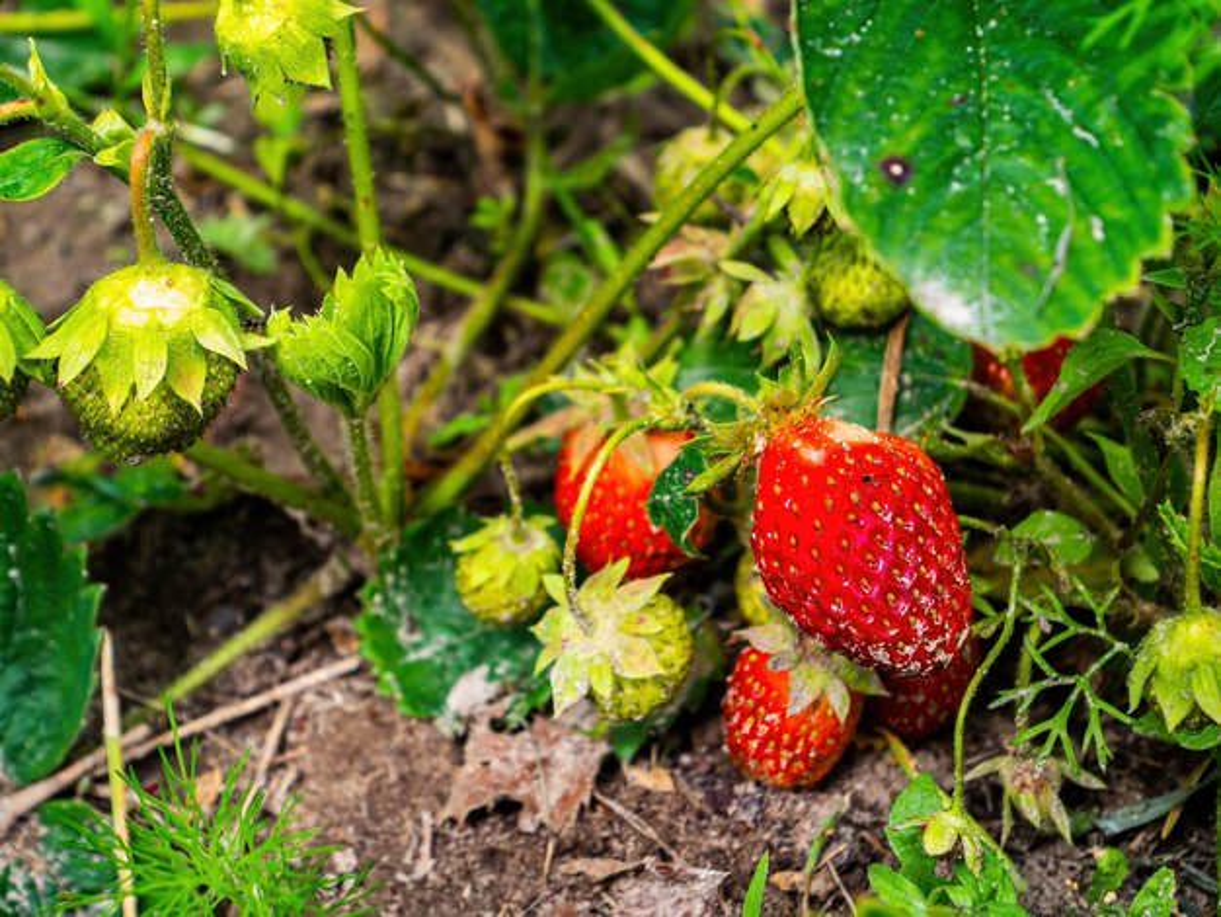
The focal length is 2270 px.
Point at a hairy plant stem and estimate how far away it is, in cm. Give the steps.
Location: (369, 244)
Edge pixels: (346, 22), (396, 525)
Apparent span = √((396 - 346)² + (525 - 22)²) = 505 px
Physical span ≈ 7.2 cm
Distance = focal length · physical span / apparent span = 2270 · 7.2 / 505 = 32.4 cm
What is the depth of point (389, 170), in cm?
42.4
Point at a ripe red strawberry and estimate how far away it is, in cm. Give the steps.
Location: (861, 545)
Edge pixels: (787, 422), (937, 668)
Apparent span = √((937 - 787)² + (668 - 422)²) = 288 px
Physical span ≈ 3.6 cm
Distance = focal length · physical span / apparent span = 2270 · 3.6 / 288 = 28.4 cm
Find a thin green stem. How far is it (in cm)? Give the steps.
Location: (615, 291)
Edge pixels: (424, 510), (794, 88)
Apparent span = √((794 - 424)² + (510 - 88)²) = 561 px
Physical span ≈ 8.0 cm
Distance = focal length · physical span / apparent span = 2270 · 8.0 / 561 = 32.4 cm
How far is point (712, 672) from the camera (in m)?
0.322
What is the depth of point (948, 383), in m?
0.321
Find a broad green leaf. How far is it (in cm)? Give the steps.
Location: (432, 623)
Edge pixels: (404, 533), (445, 711)
Apparent span = √((445 - 404)² + (711 - 533)²) = 183 px
Physical span ≈ 2.7 cm
Distance = focal length · physical span / apparent span = 2270 · 2.7 / 183 = 33.5 cm
